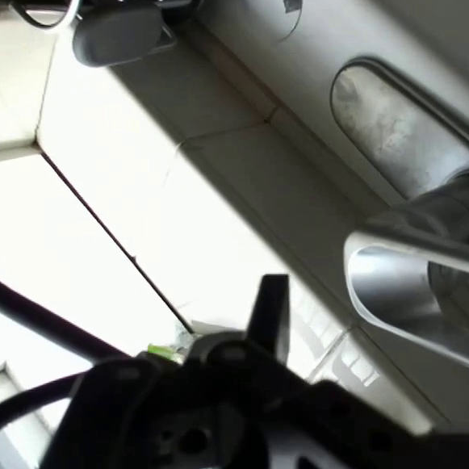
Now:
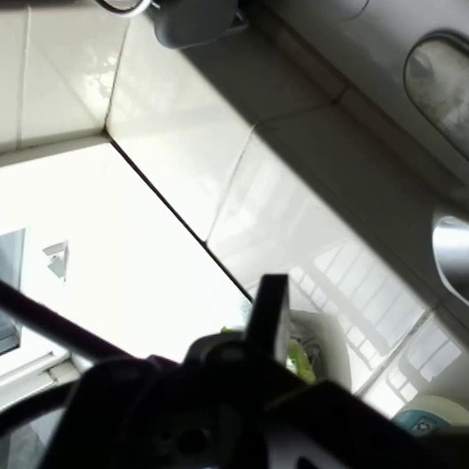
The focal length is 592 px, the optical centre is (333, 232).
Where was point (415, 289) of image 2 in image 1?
[332, 310]
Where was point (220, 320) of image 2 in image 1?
[150, 338]
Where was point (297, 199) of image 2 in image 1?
[221, 219]
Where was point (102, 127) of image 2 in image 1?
[33, 138]
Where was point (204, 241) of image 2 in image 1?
[133, 256]
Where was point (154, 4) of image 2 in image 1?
[79, 20]
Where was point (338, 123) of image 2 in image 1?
[268, 142]
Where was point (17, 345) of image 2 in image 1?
out of view
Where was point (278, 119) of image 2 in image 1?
[205, 137]
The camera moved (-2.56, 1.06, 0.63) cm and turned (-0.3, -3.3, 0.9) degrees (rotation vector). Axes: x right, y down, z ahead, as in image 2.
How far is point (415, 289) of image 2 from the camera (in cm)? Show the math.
In image 1: (332, 310)
Lens distortion: small
With the camera's turn undone = (332, 310) rotated by (0.3, 3.3, -0.9) degrees = (367, 307)
Disparity in x = 367 - 415 = -48 px
Pixels from centre = 367 - 333 = 34 px
Depth = (focal length × move right - pixels from centre × move ahead) / disparity = (592 × (-2.56) - 34 × 0.63) / (-48) = (-1515.52 - 21.42) / (-48) = -1536.94 / (-48) = 32.0 cm
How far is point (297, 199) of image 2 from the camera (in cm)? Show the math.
In image 1: (221, 219)
Lens distortion: small
With the camera's turn undone = (221, 219) rotated by (0.3, 3.3, -0.9) degrees = (256, 218)
Disparity in x = 256 - 297 = -41 px
Pixels from centre = 256 - 333 = -77 px
Depth = (focal length × move right - pixels from centre × move ahead) / disparity = (592 × (-2.56) - (-77) × 0.63) / (-41) = (-1515.52 - (-48.51)) / (-41) = -1467.01 / (-41) = 35.8 cm
